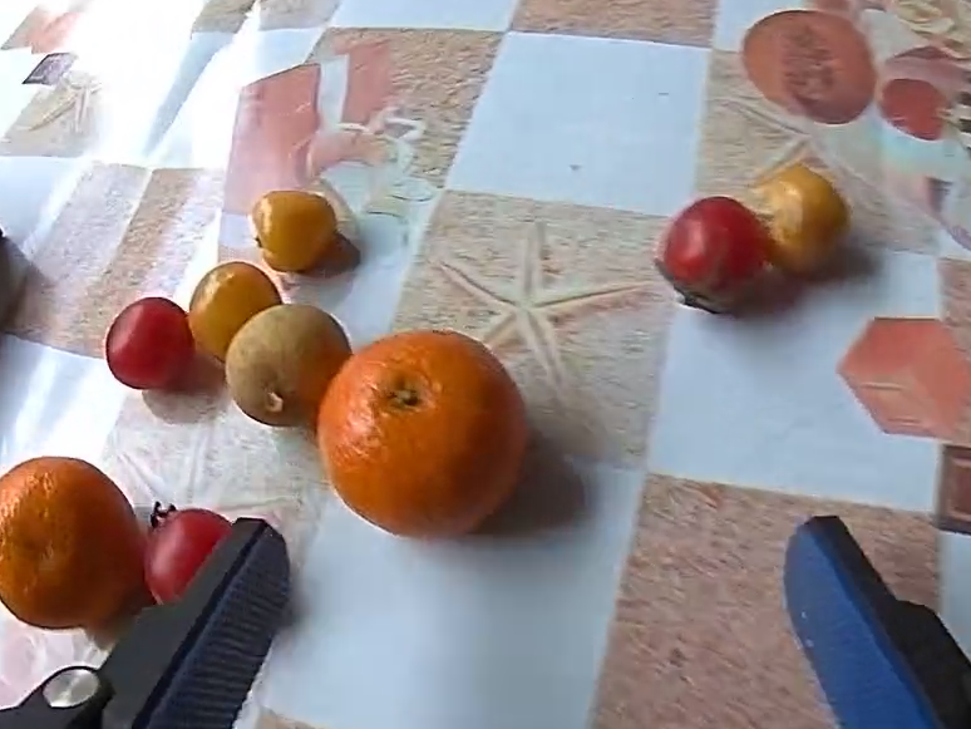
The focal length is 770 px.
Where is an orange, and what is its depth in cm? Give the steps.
Pixel: (424, 419)
Edges: (318, 433), (527, 433)
Apparent size = 527 - 318 = 209 px
Actual size ≈ 3.8 cm
Depth = focal length * actual size / apparent size = 770 * 3.8 / 209 = 14.0 cm
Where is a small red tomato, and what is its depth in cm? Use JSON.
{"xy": [152, 350], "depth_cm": 16.3}
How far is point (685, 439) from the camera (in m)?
0.156
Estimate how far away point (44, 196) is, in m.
0.219
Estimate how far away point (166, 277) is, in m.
0.193
